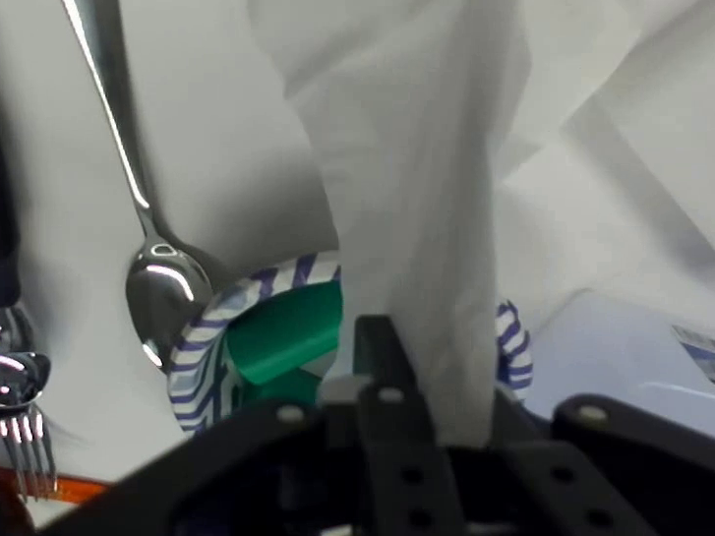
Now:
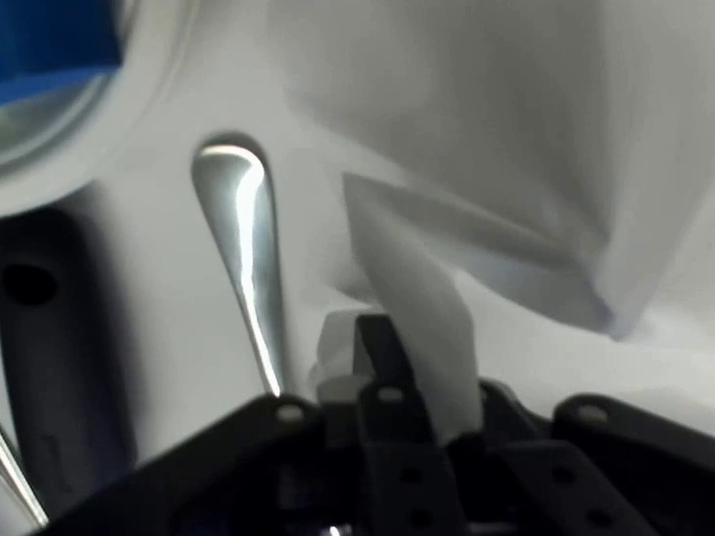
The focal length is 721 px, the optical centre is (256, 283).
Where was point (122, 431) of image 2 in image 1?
[8, 221]
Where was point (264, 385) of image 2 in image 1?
[123, 170]
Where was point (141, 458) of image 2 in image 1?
[24, 258]
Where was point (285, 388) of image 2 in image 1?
[140, 171]
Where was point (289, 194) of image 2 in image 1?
out of view
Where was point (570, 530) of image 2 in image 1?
on the gripper
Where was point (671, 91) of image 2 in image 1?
out of view
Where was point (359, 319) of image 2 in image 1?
on the gripper
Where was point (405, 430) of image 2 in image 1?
on the gripper
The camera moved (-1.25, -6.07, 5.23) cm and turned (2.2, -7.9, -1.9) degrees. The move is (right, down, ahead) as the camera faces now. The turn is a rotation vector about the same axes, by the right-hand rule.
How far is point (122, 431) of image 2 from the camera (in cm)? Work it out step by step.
Match in image 1: (8, 221)
Lens distortion: small
With the camera's turn undone = (8, 221) rotated by (-2.2, 7.9, 1.9) degrees = (117, 244)
Disparity in y = 244 - 431 = -187 px
Pixels from centre = 244 - 283 = -39 px
Depth = (focal length · move down - pixels from centre · move ahead) / disparity = (721 · (-6.07) - (-39) · 5.23) / (-187) = (-4376.47 - (-203.97)) / (-187) = -4172.5 / (-187) = 22.3 cm
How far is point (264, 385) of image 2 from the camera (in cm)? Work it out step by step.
Match in image 1: (123, 170)
Lens distortion: small
With the camera's turn undone = (123, 170) rotated by (-2.2, 7.9, 1.9) degrees = (228, 197)
Disparity in y = 197 - 385 = -188 px
Pixels from centre = 197 - 283 = -86 px
Depth = (focal length · move down - pixels from centre · move ahead) / disparity = (721 · (-6.07) - (-86) · 5.23) / (-188) = (-4376.47 - (-449.78)) / (-188) = -3926.69 / (-188) = 20.9 cm
